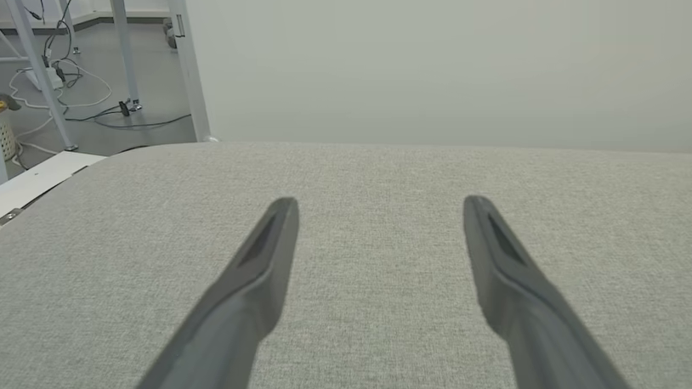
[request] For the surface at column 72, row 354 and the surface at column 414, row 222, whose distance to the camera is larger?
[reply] surface at column 414, row 222
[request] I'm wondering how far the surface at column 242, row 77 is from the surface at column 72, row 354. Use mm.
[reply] 548
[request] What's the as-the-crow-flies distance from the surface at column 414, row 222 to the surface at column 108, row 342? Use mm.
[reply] 225
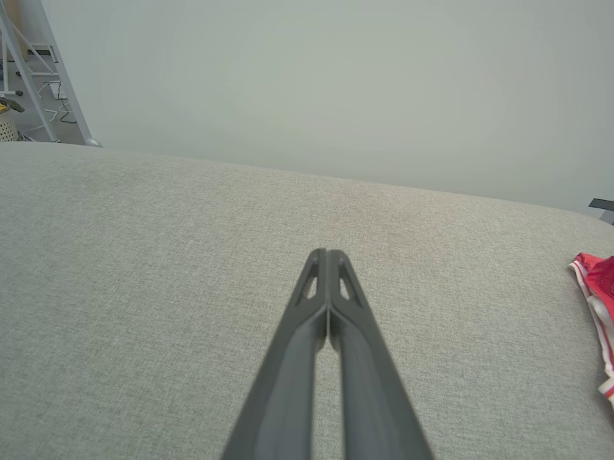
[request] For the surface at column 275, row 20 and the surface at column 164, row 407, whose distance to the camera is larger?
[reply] surface at column 275, row 20
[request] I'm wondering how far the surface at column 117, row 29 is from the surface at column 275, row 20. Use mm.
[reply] 331
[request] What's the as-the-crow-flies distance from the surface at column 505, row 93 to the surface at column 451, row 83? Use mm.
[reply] 92
